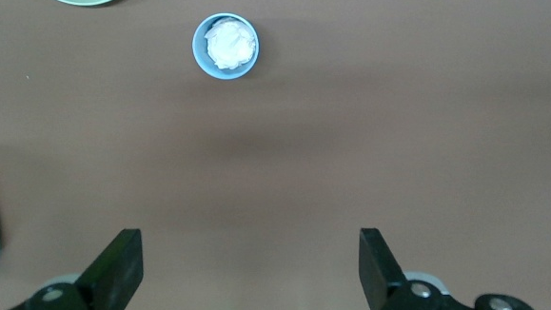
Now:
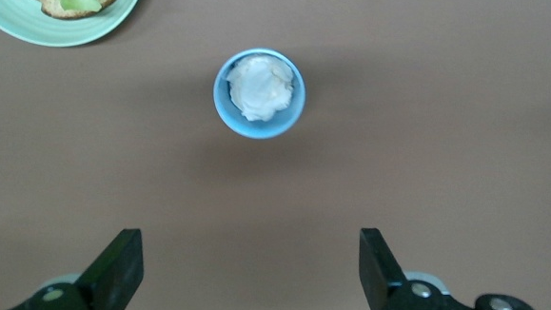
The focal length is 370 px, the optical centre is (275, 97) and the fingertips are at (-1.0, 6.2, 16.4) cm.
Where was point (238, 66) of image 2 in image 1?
[214, 27]
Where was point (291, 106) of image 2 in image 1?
[251, 59]
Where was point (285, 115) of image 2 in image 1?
[247, 66]
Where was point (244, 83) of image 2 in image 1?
[218, 41]
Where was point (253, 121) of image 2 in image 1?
[223, 69]
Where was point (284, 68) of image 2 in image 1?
[248, 32]
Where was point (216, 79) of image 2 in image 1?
[197, 35]
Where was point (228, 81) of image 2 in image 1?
[206, 38]
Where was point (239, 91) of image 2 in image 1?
[214, 47]
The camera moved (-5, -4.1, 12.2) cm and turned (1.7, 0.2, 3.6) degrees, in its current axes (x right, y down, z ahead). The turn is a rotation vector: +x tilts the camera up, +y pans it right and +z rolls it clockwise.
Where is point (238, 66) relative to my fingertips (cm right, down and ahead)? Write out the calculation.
Same point in image 1: (214, 27)
Lens distortion: small
Without the rotation = (214, 27) rotated by (-1.7, -0.2, -3.6) degrees = (209, 42)
Disparity in x = 209 − 238 = -29 px
Pixels from centre = 209 − 275 = -66 px
Depth = (focal length × move right − pixels from centre × move ahead) ÷ disparity = (370 × (-5) − (-66) × 12.2) ÷ (-29) = (-1850 − (-805.2)) ÷ (-29) = -1044.8 ÷ (-29) = 36.0 cm
Right of the camera = (x − centre x) × depth ÷ focal length = (238 − 275) × 36.0 ÷ 370 = -3.6 cm
Down from the camera = (y − centre y) × depth ÷ focal length = (66 − 97) × 36.0 ÷ 370 = -3.0 cm
Offset = (right, down, depth) − fingertips = (-3.6, -3.0, 36.0) − (-1.0, 6.2, 16.4) = (-2.6, -9.2, 19.6) cm
Between the fingers? no
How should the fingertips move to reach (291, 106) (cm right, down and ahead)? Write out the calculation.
Same point in image 1: (251, 59)
Lens distortion: small
Without the rotation = (251, 59) rotated by (-1.7, -0.2, -3.6) degrees = (248, 72)
Disparity in x = 248 − 291 = -43 px
Pixels from centre = 248 − 275 = -27 px
Depth = (focal length × move right − pixels from centre × move ahead) ÷ disparity = (370 × (-5) − (-27) × 12.2) ÷ (-43) = (-1850 − (-329.4)) ÷ (-43) = -1520.6 ÷ (-43) = 35.4 cm
Right of the camera = (x − centre x) × depth ÷ focal length = (291 − 275) × 35.4 ÷ 370 = 1.5 cm
Down from the camera = (y − centre y) × depth ÷ focal length = (106 − 97) × 35.4 ÷ 370 = 0.9 cm
Offset = (right, down, depth) − fingertips = (1.5, 0.9, 35.4) − (-1.0, 6.2, 16.4) = (2.5, -5.3, 19.0) cm
Between the fingers? no
